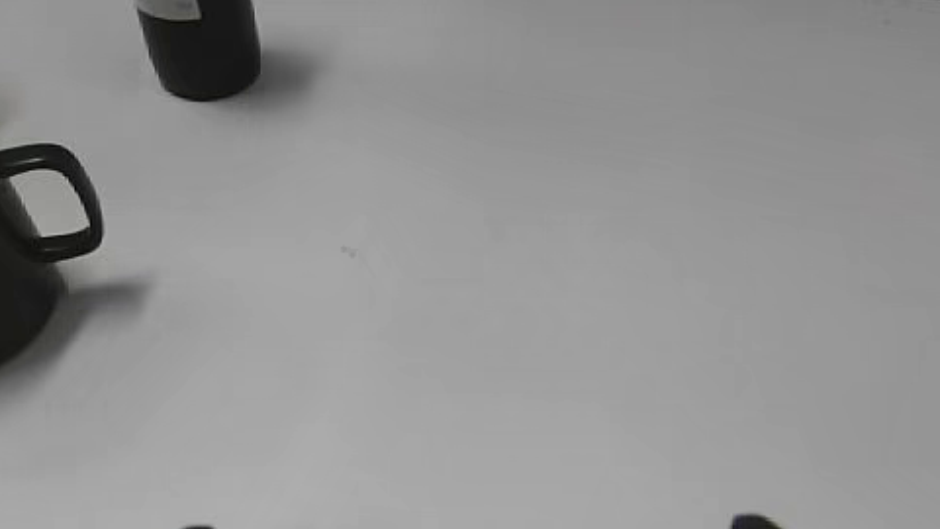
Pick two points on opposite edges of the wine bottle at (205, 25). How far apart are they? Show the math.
Real span ~ 5.6 cm
Opposite edges: (146, 36), (254, 17)
Span in pixels = sqrt((254 - 146)**2 + (36 - 17)**2) = 110 px
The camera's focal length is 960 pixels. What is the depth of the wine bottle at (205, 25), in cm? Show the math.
Depth = focal length * real span / span in pixels = 960 * 5.6 / 110 = 48.9 cm
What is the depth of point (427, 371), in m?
0.405
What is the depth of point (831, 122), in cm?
51.8
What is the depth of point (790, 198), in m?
0.479
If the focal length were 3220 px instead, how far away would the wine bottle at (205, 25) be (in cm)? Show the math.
Depth = focal length * real span / span in pixels = 3220 * 5.6 / 110 = 163.9 cm
